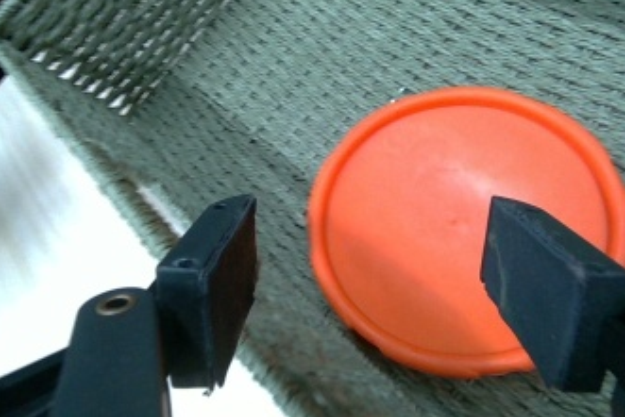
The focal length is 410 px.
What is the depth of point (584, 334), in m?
0.068
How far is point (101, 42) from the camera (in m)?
0.292
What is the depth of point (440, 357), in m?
0.185
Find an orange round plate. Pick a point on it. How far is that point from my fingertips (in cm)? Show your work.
Where the fingertips would meet: at (362, 216), depth: about 11.2 cm
Orange round plate: at (457, 229), depth: about 19.8 cm
Ahead = object depth - fingertip depth = 19.8 - 11.2 = 8.6 cm
Right of the fingertips: about 5.3 cm
Down from the fingertips: about 1.1 cm
Total distance = sqrt(ahead^2 + right^2 + down^2) = sqrt(8.6^2 + 5.3^2 + 1.1^2) = 10.2 cm
